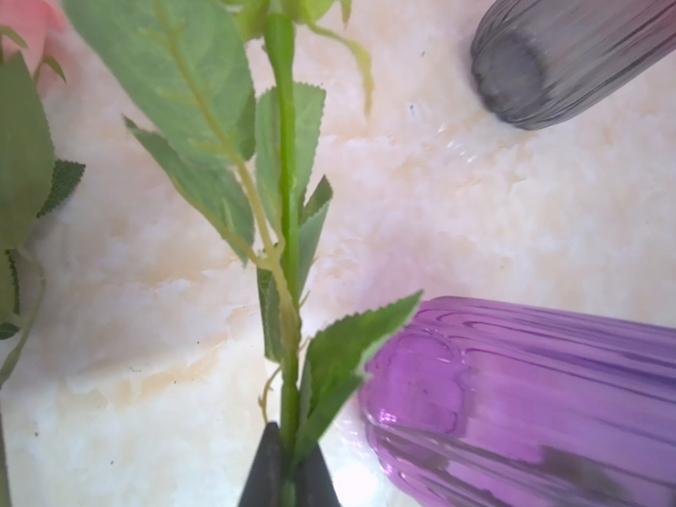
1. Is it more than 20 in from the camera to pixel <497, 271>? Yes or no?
no
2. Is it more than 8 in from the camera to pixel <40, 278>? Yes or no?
no
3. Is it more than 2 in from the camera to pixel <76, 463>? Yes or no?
yes
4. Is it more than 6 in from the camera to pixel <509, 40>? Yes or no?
yes
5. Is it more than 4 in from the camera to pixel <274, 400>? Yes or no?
yes
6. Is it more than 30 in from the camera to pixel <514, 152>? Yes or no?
no
